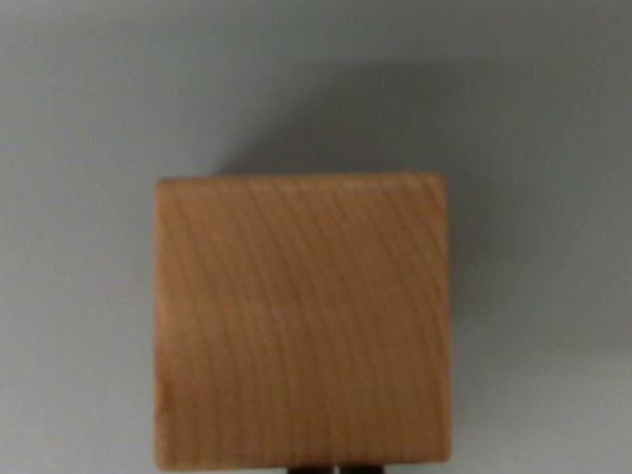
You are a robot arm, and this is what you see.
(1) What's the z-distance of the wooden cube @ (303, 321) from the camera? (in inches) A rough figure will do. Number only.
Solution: 5
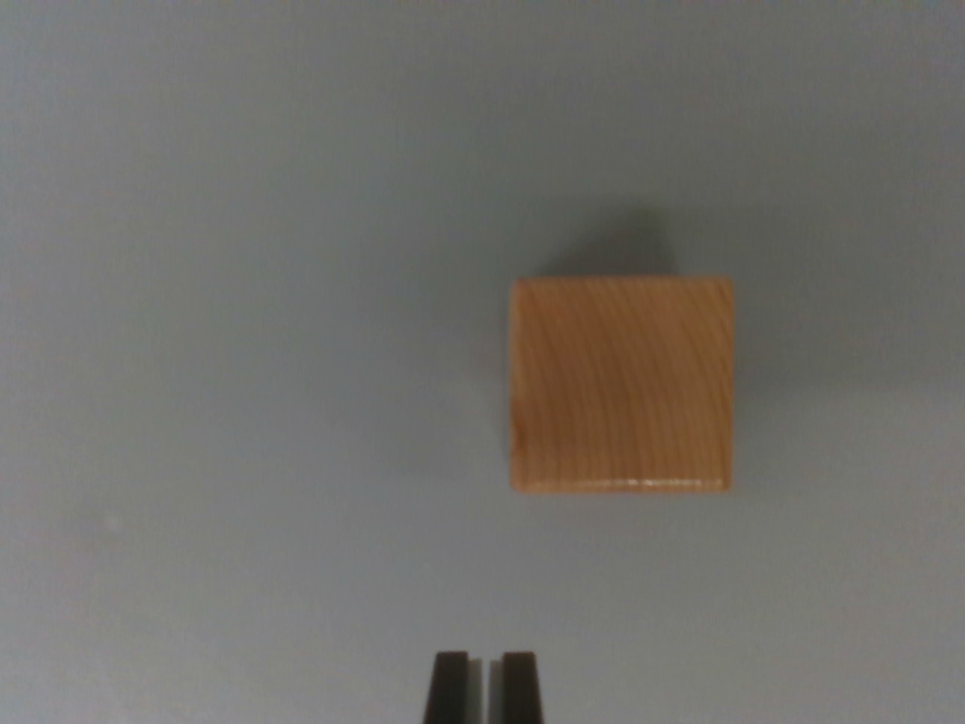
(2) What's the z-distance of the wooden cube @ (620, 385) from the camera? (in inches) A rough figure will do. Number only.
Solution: 7
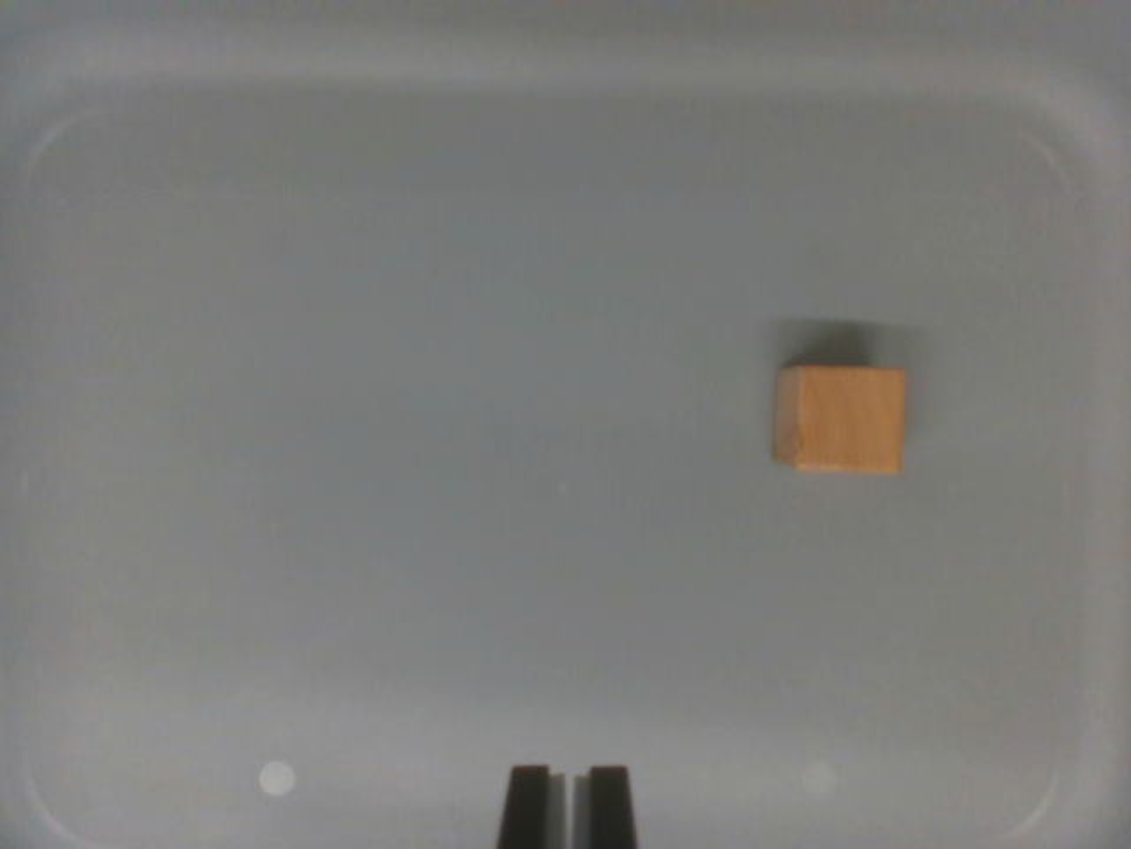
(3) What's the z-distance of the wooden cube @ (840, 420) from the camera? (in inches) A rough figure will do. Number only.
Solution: 18
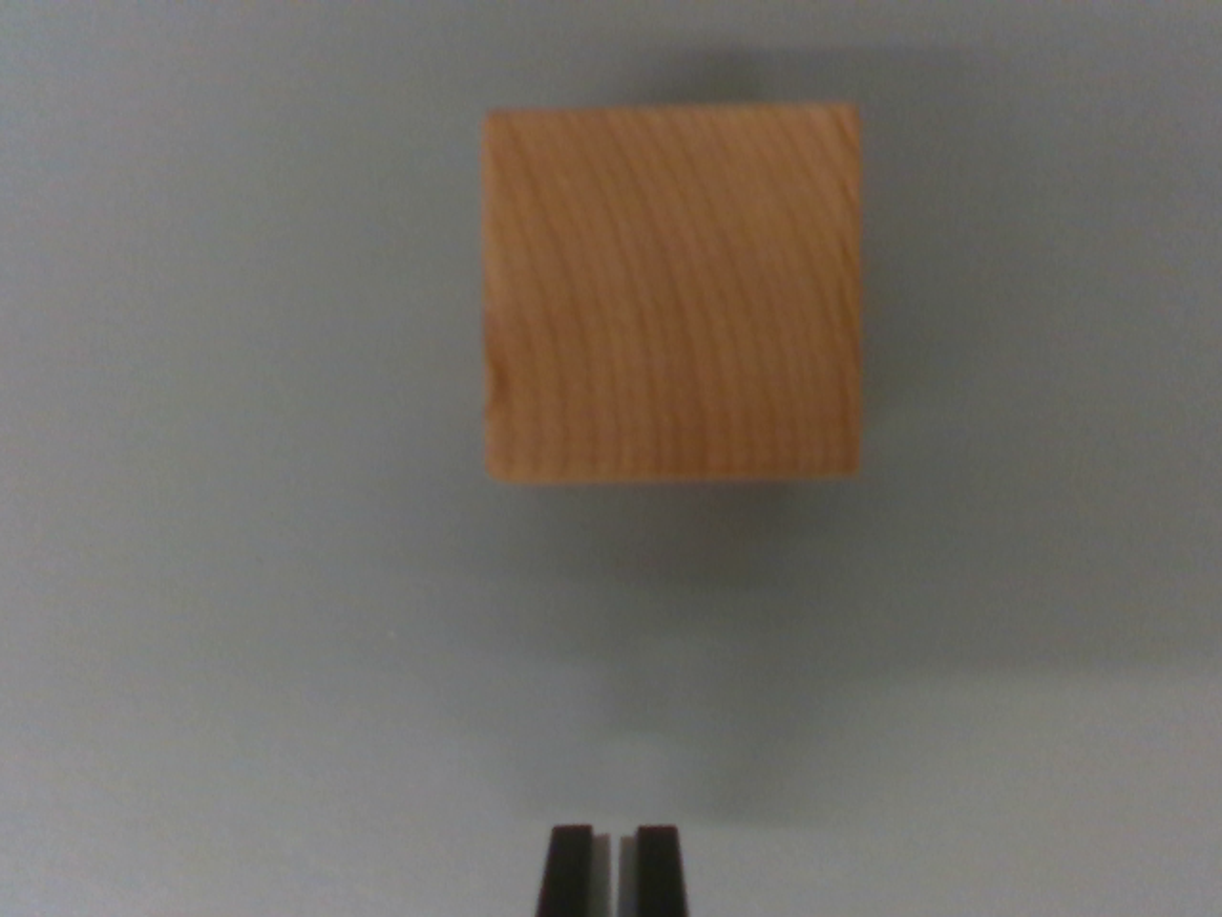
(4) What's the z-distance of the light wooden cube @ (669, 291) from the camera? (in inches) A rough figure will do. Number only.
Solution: 5
